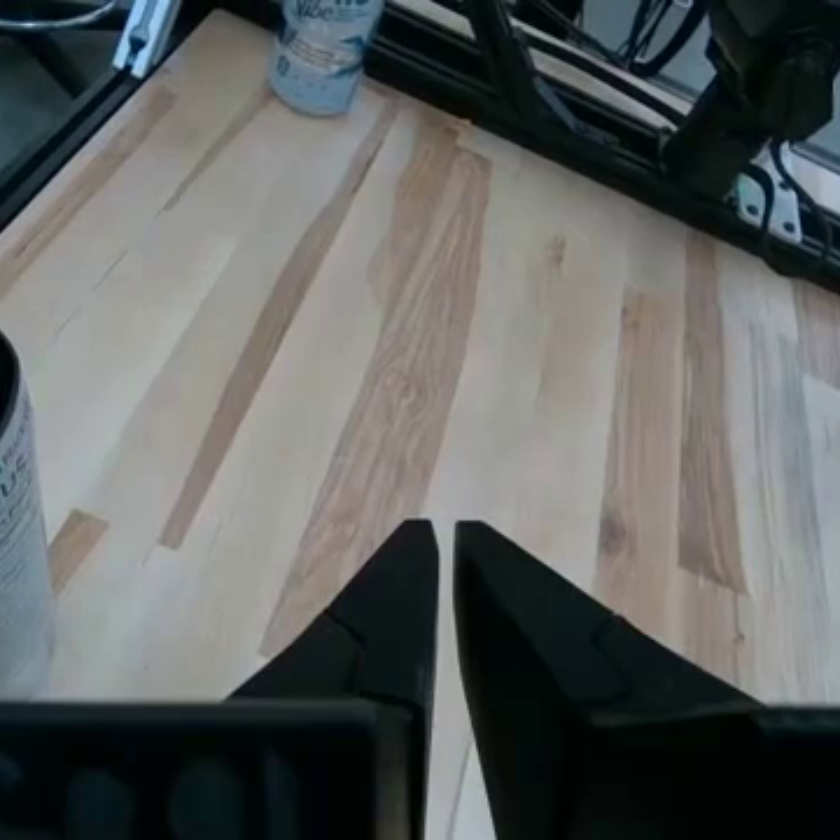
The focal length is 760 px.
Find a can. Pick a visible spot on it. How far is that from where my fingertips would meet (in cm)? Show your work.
Where the fingertips would meet: pixel (447, 553), depth ≈ 10.9 cm
Can: pixel (318, 47), depth ≈ 43.5 cm
Forward = object depth − fingertip depth = 43.5 − 10.9 = 32.6 cm
Right of the fingertips ≈ -4.3 cm
Down from the fingertips ≈ -23.7 cm
Distance = √(forward² + right² + down²) = √(32.6² + (-4.3)² + (-23.7)²) = 40.5 cm
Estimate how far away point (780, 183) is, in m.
0.557
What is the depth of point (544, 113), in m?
0.515
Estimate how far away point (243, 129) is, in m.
0.451
